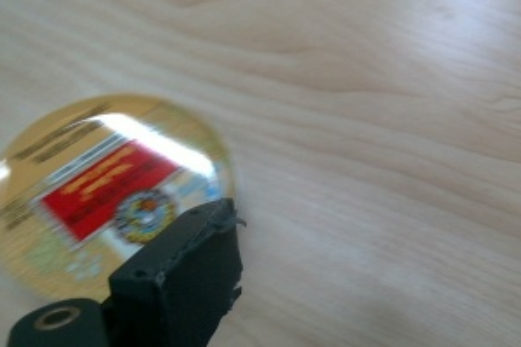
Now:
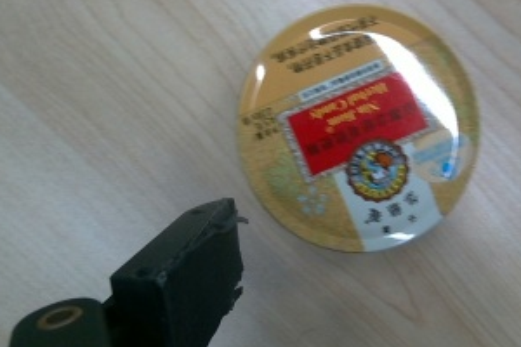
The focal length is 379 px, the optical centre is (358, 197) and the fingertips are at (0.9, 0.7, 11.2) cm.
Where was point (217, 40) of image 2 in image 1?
out of view
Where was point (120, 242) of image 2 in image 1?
out of view
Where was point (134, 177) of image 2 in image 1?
out of view
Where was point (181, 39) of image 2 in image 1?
out of view
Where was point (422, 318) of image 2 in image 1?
out of view
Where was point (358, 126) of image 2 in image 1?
[115, 186]
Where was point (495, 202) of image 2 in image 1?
[301, 222]
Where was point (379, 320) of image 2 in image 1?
out of view
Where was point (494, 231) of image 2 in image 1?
[312, 247]
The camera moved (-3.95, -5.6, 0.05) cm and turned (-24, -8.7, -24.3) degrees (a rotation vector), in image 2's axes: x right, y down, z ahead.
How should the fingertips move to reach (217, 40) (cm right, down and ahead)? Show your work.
Same point in image 1: out of view, so can't triangulate
Depth by eye ≈ 11.9 cm
Right of the camera = (x − centre x) × depth / focal length = (217 − 358) × 11.9 / 379 = -4.4 cm
Down from the camera = (y − centre y) × depth / focal length = (40 − 197) × 11.9 / 379 = -4.9 cm
Offset = (right, down, depth) − fingertips = (-4.4, -4.9, 11.9) − (0.9, 0.7, 11.2) = (-5.3, -5.6, 0.7) cm
If I closed now, would that point be between the fingertips? no
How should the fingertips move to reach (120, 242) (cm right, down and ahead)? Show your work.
Same point in image 1: out of view, so can't triangulate
Depth by eye ≈ 12.3 cm
Right of the camera = (x − centre x) × depth / focal length = (120 − 358) × 12.3 / 379 = -7.7 cm
Down from the camera = (y − centre y) × depth / focal length = (242 − 197) × 12.3 / 379 = 1.5 cm
Offset = (right, down, depth) − fingertips = (-7.7, 1.5, 12.3) − (0.9, 0.7, 11.2) = (-8.6, 0.8, 1.1) cm
If I closed now, would that point be between the fingertips? no
